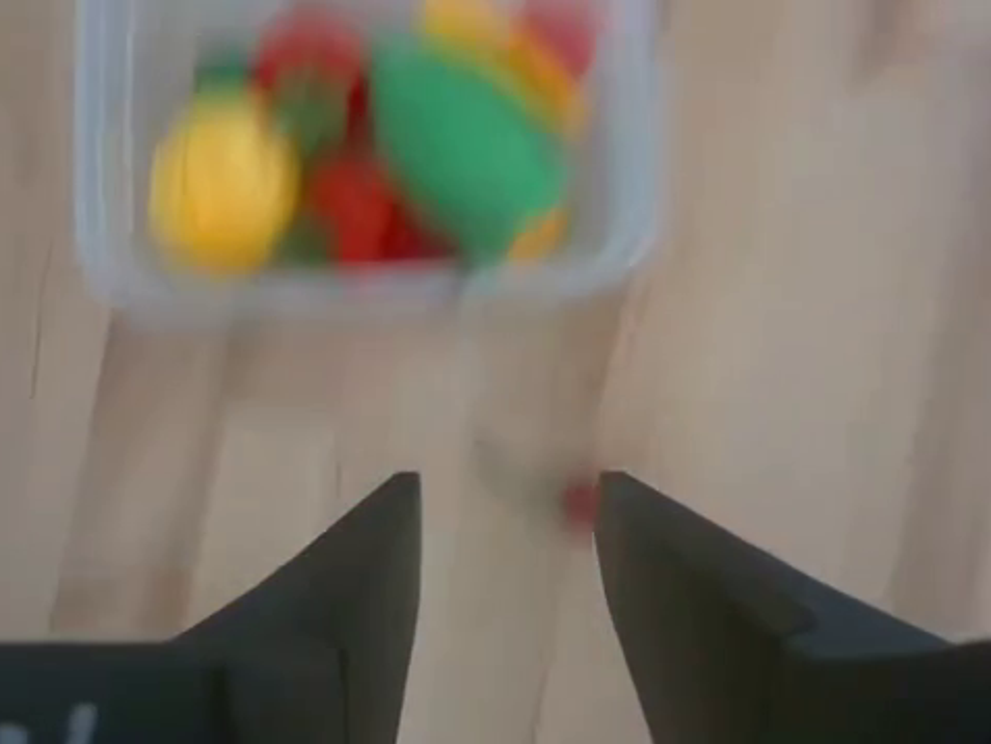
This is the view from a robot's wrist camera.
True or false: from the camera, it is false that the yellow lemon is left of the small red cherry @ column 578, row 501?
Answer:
False
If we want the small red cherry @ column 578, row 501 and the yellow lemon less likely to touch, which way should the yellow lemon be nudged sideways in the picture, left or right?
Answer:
Left
